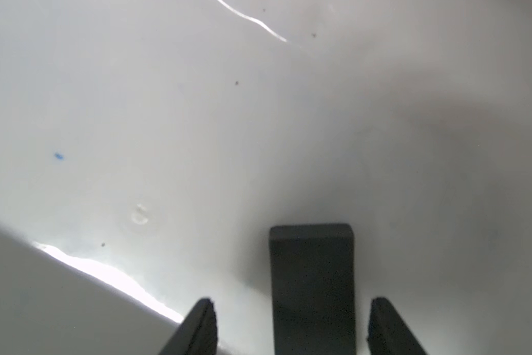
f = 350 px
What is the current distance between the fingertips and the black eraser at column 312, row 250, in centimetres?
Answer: The straight-line distance between the gripper tips and the black eraser at column 312, row 250 is 1.9 centimetres.
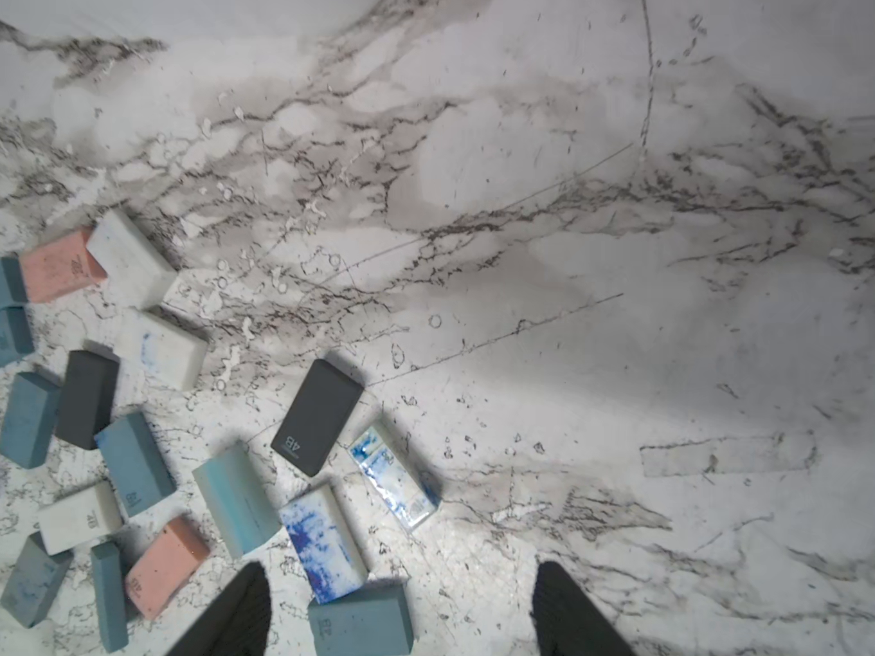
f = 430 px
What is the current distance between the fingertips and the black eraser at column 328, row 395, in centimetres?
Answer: The straight-line distance between the gripper tips and the black eraser at column 328, row 395 is 10.9 centimetres.
